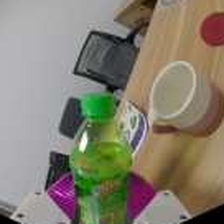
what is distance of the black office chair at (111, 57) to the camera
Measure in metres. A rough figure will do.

0.95 m.

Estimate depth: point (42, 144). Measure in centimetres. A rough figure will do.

151 cm.

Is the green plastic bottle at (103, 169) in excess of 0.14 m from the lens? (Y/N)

N.

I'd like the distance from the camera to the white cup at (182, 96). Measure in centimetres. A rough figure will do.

19 cm.

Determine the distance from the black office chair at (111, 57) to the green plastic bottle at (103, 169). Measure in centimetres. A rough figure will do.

95 cm.

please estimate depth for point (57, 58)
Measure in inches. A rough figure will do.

54 in.

